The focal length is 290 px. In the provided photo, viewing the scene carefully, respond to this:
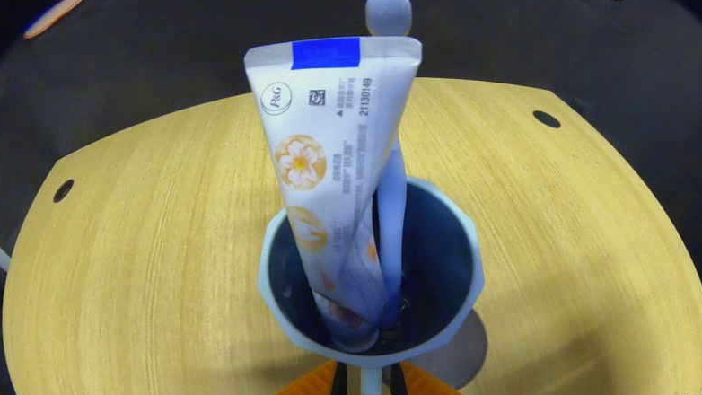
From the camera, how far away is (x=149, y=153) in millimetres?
344

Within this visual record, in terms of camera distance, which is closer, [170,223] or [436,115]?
[170,223]

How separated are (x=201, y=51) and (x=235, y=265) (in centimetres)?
37.9

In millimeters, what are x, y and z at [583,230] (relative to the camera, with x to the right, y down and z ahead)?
(262, 31, 243)

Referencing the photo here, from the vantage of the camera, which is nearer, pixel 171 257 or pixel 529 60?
pixel 171 257

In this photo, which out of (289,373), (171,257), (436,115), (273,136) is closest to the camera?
(273,136)

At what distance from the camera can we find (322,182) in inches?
3.11

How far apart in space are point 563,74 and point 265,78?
0.679m

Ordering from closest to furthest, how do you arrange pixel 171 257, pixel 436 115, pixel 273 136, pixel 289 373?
pixel 273 136 < pixel 289 373 < pixel 171 257 < pixel 436 115

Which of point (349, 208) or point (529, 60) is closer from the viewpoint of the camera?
point (349, 208)

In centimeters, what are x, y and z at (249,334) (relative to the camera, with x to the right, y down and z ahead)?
(-7.9, 11.4, 18.1)

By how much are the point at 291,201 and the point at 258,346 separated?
0.523 ft

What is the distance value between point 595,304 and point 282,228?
28.9 cm

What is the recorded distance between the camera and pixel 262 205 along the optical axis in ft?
0.881

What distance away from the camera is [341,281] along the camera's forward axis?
9.7cm

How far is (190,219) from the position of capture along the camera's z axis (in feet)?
0.840

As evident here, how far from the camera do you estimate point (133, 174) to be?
0.314 m

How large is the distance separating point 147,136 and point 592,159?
2.383 feet

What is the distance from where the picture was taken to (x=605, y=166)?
323mm

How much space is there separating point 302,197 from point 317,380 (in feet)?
0.315

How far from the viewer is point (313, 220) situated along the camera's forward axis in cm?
8.6

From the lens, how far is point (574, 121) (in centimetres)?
41.5

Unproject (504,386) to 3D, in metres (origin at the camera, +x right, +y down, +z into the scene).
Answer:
(0.115, 0.156, 0.144)
